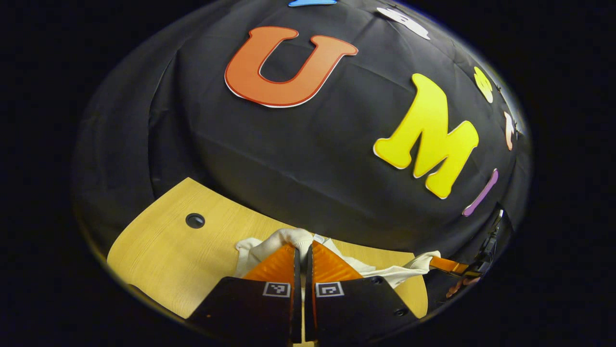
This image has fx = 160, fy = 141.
the point at x=275, y=198 further from lens than the point at x=357, y=133
[1] No
[2] Yes
[2] Yes

What's the camera depth reading for the point at x=388, y=178?
[1] 19.7 centimetres
[2] 35.5 centimetres
[2] 35.5 centimetres

Estimate the true distance between the point at x=357, y=133 and the point at x=319, y=92.
[1] 21.8 centimetres
[2] 8.1 centimetres
[3] 13.3 centimetres
[3] 13.3 centimetres

61 centimetres — is the point at x=235, y=216 closer than that to the camera?
[1] Yes
[2] No
[1] Yes

Distance of the point at x=319, y=92 from the lens?
[1] 28.7 centimetres
[2] 42.2 centimetres
[1] 28.7 centimetres

What's the depth to the point at x=437, y=199?
[1] 60.6 centimetres
[2] 102.0 centimetres
[3] 36.0 centimetres
[3] 36.0 centimetres

I'm wondering how far the point at x=334, y=158 is from the point at x=235, y=216.
[1] 19.6 centimetres
[2] 33.1 centimetres
[2] 33.1 centimetres

